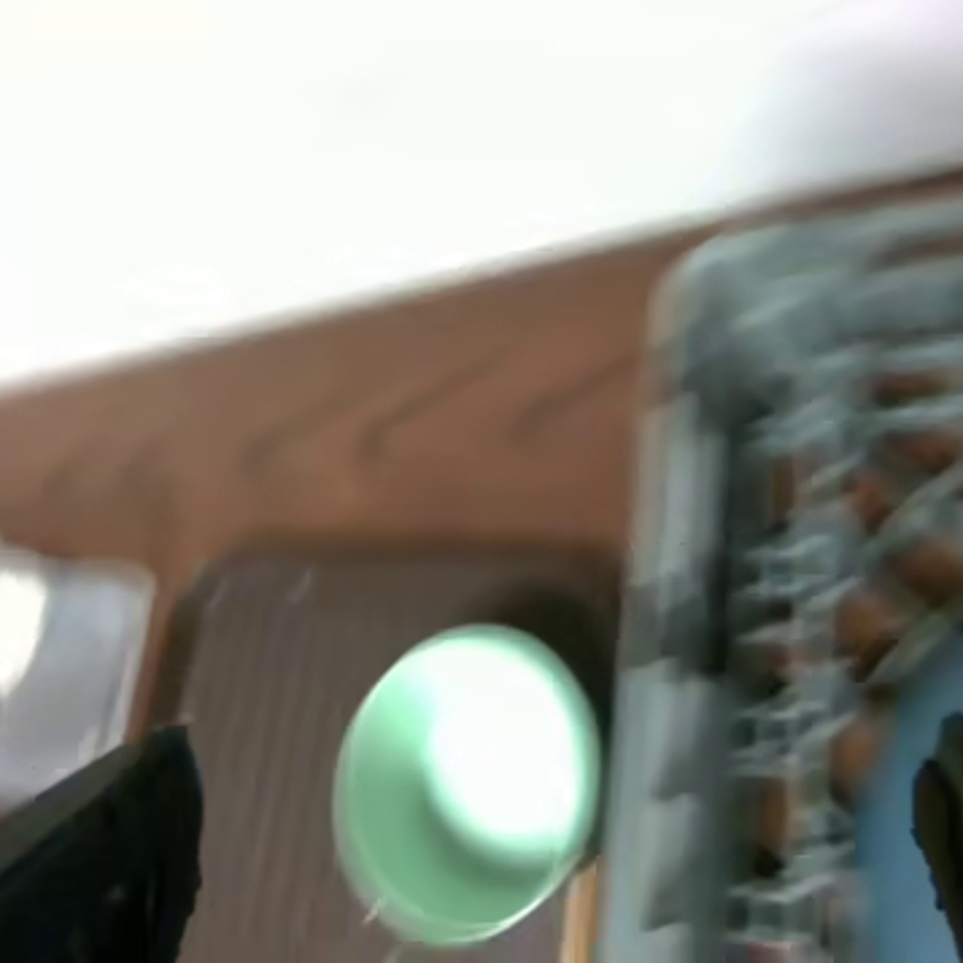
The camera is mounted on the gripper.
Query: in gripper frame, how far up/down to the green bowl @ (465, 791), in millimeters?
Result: Move 240 mm down.
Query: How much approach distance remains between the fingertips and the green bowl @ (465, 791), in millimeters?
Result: 244 mm along the approach axis.
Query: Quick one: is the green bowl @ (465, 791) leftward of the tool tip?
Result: Yes
